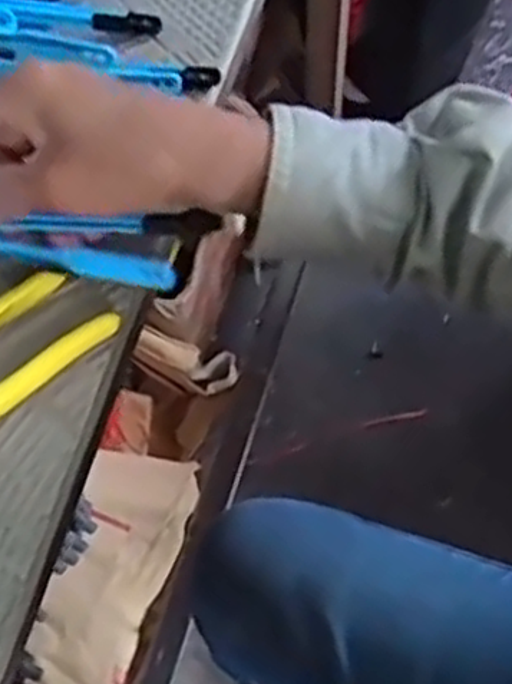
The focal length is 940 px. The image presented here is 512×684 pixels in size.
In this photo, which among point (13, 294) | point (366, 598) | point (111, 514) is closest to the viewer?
point (13, 294)

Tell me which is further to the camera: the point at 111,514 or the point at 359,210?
the point at 111,514

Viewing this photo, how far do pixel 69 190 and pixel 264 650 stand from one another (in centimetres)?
34.2

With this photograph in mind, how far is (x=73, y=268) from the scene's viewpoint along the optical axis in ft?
1.38

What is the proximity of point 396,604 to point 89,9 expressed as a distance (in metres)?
0.38

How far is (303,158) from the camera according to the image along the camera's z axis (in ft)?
1.27

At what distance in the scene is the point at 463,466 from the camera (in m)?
1.13

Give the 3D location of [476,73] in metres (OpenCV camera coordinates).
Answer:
(0.321, -0.381, 1.423)

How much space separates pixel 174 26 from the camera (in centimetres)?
51.1

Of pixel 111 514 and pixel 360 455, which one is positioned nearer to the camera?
pixel 111 514

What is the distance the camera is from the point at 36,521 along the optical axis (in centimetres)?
38.4

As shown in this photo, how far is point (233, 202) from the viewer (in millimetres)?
395

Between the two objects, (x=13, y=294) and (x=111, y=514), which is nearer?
(x=13, y=294)

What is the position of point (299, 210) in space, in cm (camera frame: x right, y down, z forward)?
(1.8, -5.2, 38.9)

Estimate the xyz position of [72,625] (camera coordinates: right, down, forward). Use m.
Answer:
(-0.187, 0.289, 0.922)

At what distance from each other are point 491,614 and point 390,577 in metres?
0.07

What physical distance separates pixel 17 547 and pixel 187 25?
28.6cm

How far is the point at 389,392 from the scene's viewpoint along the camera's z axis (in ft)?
3.72

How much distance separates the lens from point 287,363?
1158 millimetres

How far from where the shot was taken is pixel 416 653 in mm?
564

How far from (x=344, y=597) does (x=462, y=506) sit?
603 millimetres

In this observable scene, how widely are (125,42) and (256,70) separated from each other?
2.495 feet

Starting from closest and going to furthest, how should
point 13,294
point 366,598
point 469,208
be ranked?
point 469,208 → point 13,294 → point 366,598
